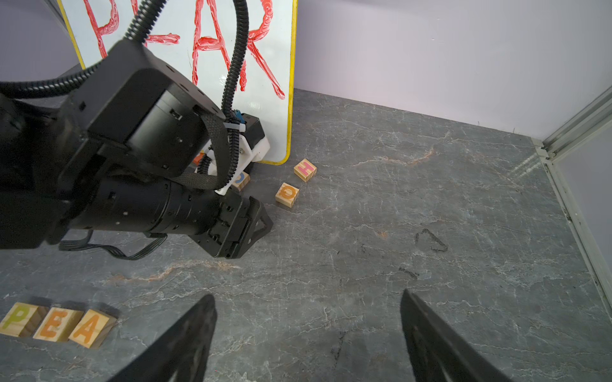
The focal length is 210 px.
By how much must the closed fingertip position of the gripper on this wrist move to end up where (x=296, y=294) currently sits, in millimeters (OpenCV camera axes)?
(-14, 86, 194)

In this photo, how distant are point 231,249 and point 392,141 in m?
0.374

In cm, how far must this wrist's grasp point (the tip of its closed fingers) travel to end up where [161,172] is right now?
12.3

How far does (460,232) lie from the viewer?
13.64 inches

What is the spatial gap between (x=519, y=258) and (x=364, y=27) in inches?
18.21

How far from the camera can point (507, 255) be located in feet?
1.079

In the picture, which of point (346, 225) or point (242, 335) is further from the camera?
point (346, 225)

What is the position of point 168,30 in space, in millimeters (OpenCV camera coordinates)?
(-197, -207, 304)

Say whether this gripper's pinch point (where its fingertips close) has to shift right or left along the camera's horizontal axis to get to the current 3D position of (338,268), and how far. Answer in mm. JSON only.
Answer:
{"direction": "right", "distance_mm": 45}

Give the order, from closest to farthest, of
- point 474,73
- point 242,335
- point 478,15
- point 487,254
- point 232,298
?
point 242,335
point 232,298
point 487,254
point 478,15
point 474,73

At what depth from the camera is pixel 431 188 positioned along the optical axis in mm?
390

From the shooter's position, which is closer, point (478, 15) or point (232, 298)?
point (232, 298)

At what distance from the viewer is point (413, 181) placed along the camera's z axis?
15.66 inches

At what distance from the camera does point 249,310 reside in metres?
0.277

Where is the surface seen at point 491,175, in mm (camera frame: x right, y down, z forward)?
(354, -19, 412)

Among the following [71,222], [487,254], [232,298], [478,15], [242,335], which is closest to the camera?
[71,222]

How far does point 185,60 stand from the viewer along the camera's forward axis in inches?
12.55

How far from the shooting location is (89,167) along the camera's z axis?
0.419 feet

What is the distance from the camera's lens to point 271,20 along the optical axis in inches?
11.04

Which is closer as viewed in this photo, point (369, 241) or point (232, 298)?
point (232, 298)

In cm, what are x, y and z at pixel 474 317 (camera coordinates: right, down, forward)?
(22.1, 16.2, 28.3)

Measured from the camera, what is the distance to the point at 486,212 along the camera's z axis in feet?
1.210

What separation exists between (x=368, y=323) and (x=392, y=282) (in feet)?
0.203

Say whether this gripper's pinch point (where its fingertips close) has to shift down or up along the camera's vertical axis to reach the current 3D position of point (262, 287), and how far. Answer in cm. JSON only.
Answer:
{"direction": "down", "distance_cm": 7.8}

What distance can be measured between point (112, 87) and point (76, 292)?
0.313m

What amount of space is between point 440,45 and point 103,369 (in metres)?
0.692

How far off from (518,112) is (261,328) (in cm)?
64.2
